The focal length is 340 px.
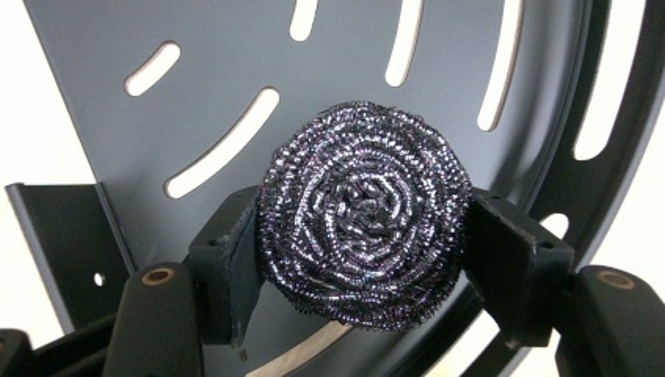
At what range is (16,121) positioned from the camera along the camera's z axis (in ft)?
0.41

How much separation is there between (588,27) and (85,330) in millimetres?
189

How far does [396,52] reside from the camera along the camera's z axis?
5.23 inches

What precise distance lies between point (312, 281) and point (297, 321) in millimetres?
58

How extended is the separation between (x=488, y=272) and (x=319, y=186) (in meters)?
0.05

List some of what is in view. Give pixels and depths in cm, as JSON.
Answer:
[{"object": "steel scourer", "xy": [363, 236], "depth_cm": 8.3}, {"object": "slotted tray", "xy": [196, 71], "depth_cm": 12.9}]

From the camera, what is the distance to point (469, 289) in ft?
0.45

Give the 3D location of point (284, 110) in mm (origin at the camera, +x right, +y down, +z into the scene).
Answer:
(-18, -30, 131)

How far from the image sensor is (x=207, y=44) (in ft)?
0.42

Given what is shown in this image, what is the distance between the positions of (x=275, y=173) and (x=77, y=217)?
74 mm

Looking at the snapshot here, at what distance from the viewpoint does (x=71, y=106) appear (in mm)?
127

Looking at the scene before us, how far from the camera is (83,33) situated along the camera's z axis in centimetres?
12.6

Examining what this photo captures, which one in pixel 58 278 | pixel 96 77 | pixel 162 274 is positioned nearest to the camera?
pixel 162 274

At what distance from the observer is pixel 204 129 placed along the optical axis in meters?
0.13

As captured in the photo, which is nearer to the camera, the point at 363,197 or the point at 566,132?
the point at 363,197

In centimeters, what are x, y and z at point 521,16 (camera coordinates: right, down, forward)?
(7.5, -6.9, 13.5)

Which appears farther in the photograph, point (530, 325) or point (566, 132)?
point (566, 132)

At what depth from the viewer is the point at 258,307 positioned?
132 millimetres
